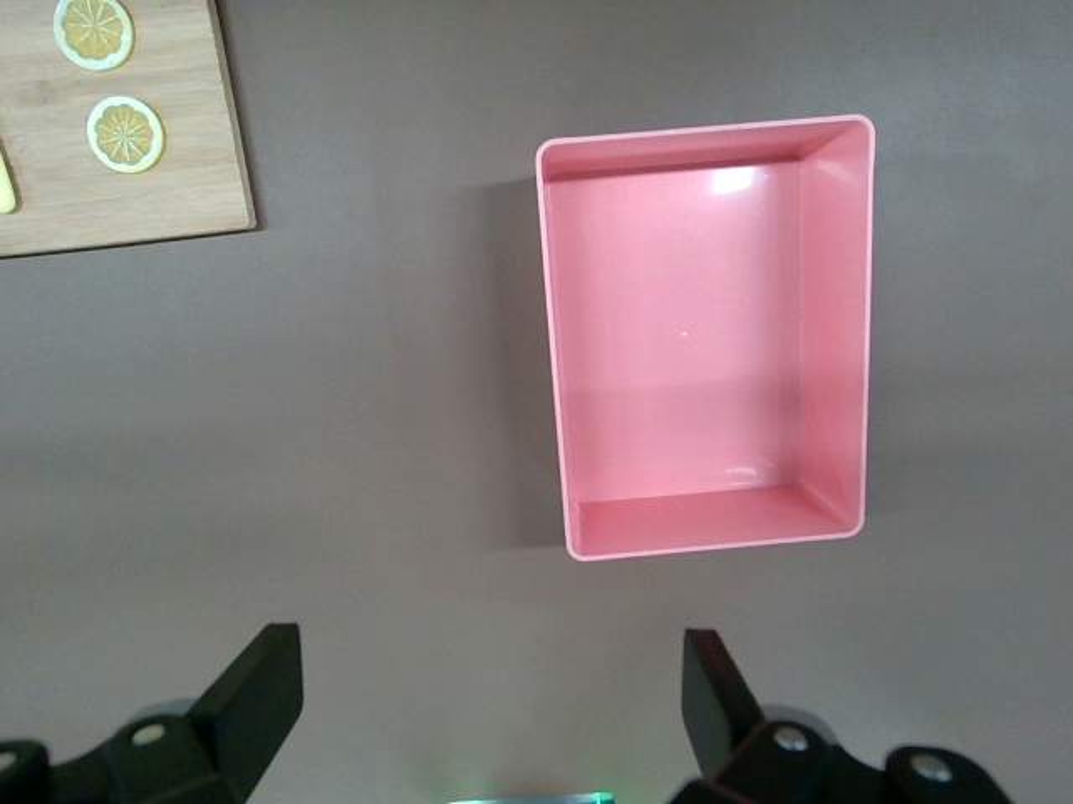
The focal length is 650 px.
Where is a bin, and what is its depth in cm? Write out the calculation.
Pixel: (837, 319)
Opposite edges: (550, 352), (869, 326)
Size in pixels = sqrt((869 - 550)^2 + (352 - 326)^2) = 320 px
Real size: about 25.6 cm
Distance = focal length * real size / size in pixels = 650 * 25.6 / 320 = 52.0 cm
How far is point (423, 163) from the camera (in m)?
0.547
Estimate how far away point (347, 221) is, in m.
0.556
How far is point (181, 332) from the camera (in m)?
0.574
